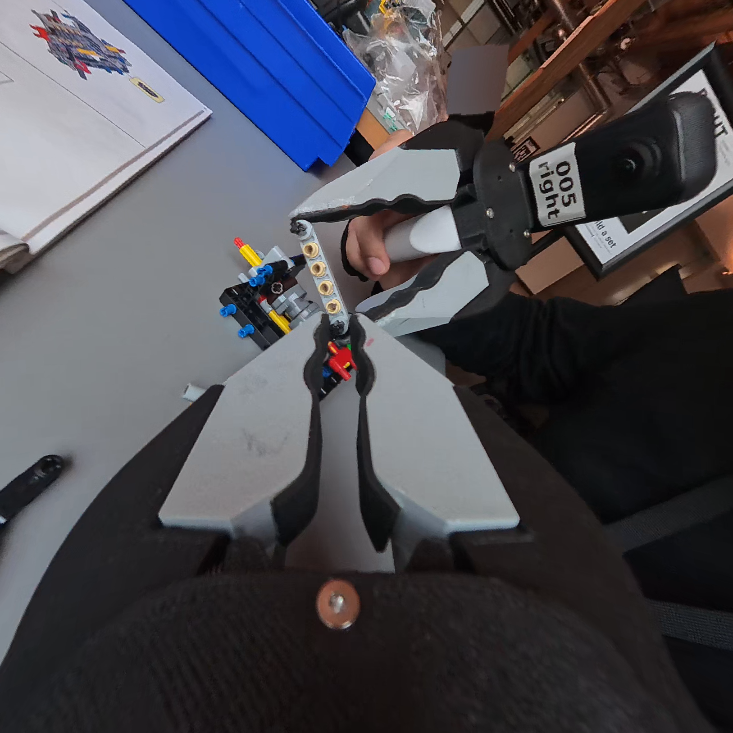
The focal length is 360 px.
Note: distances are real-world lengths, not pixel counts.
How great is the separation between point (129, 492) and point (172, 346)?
0.12 meters

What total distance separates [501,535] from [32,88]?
302 mm

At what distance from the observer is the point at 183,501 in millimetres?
66

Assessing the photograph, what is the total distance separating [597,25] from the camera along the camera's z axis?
2.80 metres

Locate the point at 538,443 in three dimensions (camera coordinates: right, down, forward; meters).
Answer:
(0.155, 0.068, 0.346)

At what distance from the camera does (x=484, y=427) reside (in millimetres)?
86

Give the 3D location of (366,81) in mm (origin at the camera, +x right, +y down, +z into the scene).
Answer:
(-2, -410, 504)

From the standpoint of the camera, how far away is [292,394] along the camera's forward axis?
92mm

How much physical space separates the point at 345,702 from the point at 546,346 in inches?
17.03

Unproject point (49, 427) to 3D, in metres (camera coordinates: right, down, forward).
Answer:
(-0.113, 0.022, 0.122)

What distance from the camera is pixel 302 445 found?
0.257 ft

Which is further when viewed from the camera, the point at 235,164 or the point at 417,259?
the point at 235,164

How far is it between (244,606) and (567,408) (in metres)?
0.37

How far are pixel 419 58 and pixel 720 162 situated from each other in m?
0.56

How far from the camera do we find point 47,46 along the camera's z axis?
208 mm

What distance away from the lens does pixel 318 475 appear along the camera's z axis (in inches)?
3.05

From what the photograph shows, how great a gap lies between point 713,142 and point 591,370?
0.847 feet

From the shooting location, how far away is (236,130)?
345mm

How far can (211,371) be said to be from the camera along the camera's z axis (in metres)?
0.18
